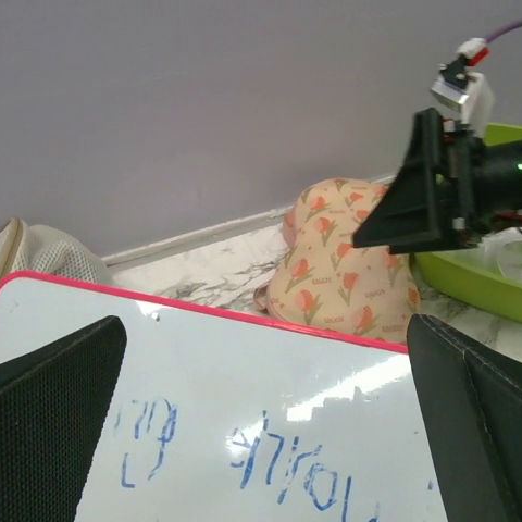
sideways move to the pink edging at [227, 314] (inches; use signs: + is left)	+1.4
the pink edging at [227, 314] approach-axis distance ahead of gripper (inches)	4.6
